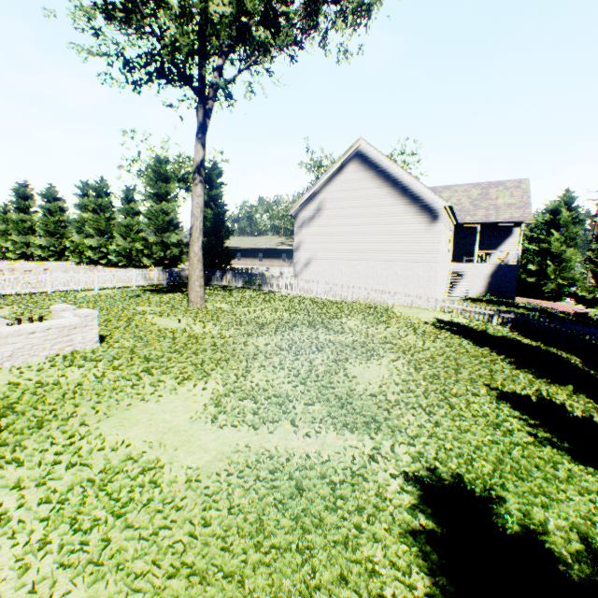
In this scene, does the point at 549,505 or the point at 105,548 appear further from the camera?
the point at 549,505

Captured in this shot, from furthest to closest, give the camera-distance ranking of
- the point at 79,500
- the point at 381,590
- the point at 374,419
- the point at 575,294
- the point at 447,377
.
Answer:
the point at 575,294 → the point at 447,377 → the point at 374,419 → the point at 79,500 → the point at 381,590

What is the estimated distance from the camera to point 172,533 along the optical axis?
10.2 feet

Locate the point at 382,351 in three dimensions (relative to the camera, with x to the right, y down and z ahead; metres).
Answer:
(2.65, 1.67, 9.46)

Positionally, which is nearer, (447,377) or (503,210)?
(447,377)

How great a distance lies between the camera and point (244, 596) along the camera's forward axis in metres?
2.64

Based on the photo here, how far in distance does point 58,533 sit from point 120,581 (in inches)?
34.6

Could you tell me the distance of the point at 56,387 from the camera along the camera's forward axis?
575cm

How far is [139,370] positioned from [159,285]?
20.1 meters

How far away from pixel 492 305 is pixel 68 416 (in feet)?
71.6

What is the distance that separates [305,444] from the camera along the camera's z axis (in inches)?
188

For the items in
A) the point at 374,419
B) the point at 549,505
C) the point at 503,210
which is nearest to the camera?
the point at 549,505

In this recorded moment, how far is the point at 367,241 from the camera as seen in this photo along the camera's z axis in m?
20.1

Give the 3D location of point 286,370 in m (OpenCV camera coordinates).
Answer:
(-0.32, 1.79, 7.48)

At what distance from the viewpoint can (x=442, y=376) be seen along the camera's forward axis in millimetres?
8000

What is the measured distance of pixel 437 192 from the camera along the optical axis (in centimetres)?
3023

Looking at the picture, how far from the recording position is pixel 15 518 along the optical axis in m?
3.11

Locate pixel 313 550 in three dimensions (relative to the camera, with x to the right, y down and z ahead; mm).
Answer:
(149, 2599, 3086)

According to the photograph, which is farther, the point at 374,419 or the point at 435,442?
the point at 374,419

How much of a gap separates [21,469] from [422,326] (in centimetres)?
1284

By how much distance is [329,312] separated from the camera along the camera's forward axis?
1458cm

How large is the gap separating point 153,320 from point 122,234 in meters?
29.5

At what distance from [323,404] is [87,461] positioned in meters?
3.84
